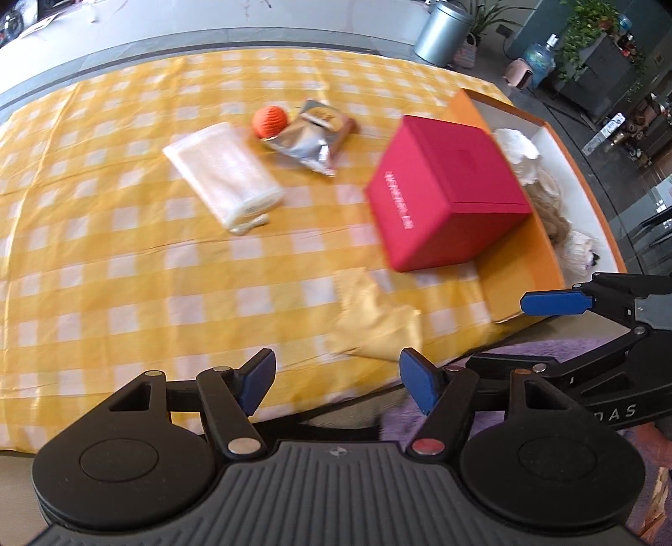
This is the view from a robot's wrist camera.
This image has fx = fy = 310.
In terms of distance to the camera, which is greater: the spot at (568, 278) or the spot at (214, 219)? the spot at (568, 278)
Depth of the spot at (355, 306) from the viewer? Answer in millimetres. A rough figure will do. 299 mm
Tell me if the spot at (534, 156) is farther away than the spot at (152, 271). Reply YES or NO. YES
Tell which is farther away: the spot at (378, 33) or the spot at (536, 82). the spot at (536, 82)
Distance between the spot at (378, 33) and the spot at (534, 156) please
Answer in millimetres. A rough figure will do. 1667 mm
